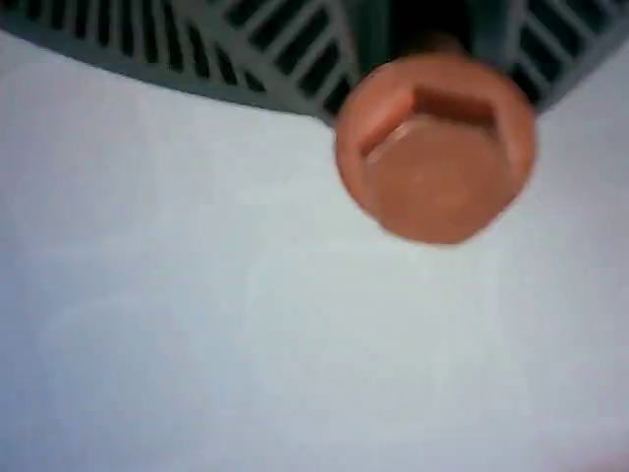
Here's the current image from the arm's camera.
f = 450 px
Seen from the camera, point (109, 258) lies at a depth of 21.1 cm.
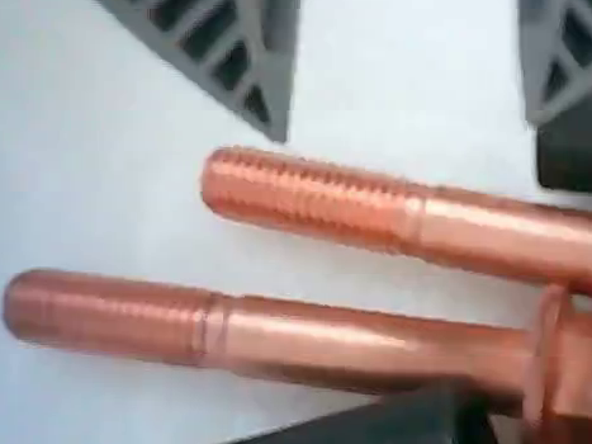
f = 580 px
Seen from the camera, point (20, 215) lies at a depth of 17.9 cm.
